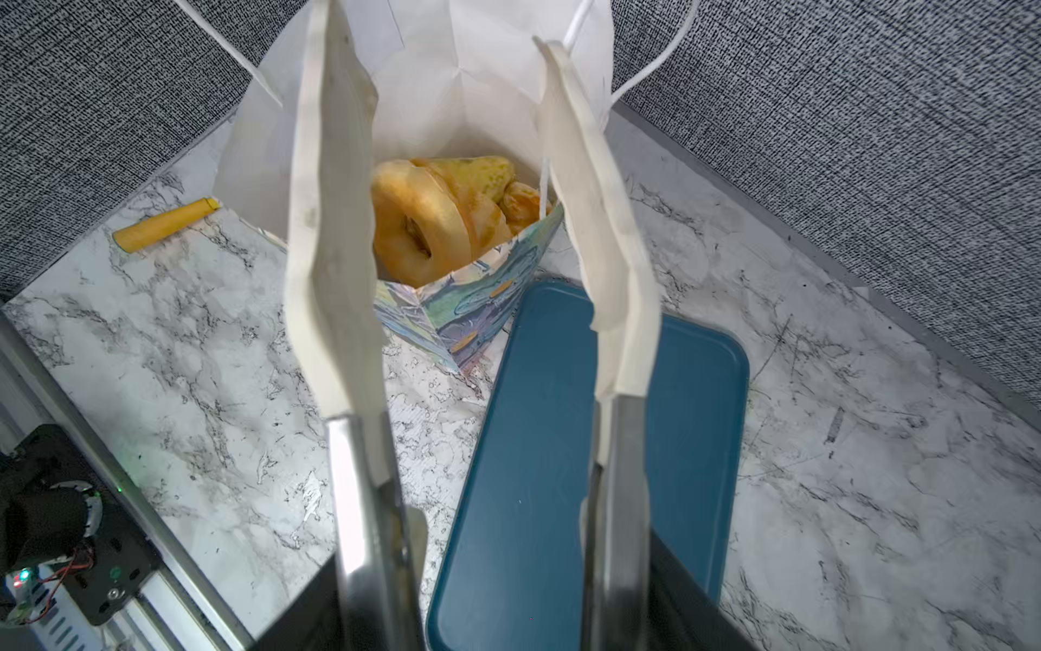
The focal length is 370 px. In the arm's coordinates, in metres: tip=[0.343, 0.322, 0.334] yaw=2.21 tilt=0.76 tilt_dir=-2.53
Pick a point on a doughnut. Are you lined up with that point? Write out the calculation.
Doughnut: at (428, 227)
Spot straight below the gripper: (493, 452)
Offset right in the picture ≈ -0.045 m
Offset up in the picture ≈ 0.143 m
Picture right, in the arm's axes = (cos(yaw), sin(yaw)) = (cos(2.21), sin(2.21)) = (-0.597, 0.803)
Picture up, in the arm's axes = (-sin(yaw), cos(yaw)) = (-0.803, -0.597)
Move = offset right × picture right + offset up × picture up = -0.045 × (-0.597, 0.803) + 0.143 × (-0.803, -0.597) = (-0.088, -0.122) m
New position = tip + move = (0.343, 0.322) + (-0.088, -0.122) = (0.255, 0.200) m
Length of the move = √((-0.088)² + (-0.122)²) = 0.150 m
Lined up (within 0.02 m)? 0.150 ≥ 0.02, so no
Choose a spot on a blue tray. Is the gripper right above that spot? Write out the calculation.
Blue tray: at (507, 595)
Spot straight below the gripper: (493, 452)
Offset right in the picture ≈ 0.014 m
Offset up in the picture ≈ -0.127 m
Picture right, in the arm's axes = (cos(yaw), sin(yaw)) = (cos(2.21), sin(2.21)) = (-0.597, 0.803)
Picture up, in the arm's axes = (-sin(yaw), cos(yaw)) = (-0.803, -0.597)
Move = offset right × picture right + offset up × picture up = 0.014 × (-0.597, 0.803) + (-0.127) × (-0.803, -0.597) = (0.094, 0.087) m
New position = tip + move = (0.343, 0.322) + (0.094, 0.087) = (0.437, 0.409) m
Length of the move = √(0.094² + 0.087²) = 0.128 m
Lined up (within 0.02 m)? 0.128 ≥ 0.02, so no
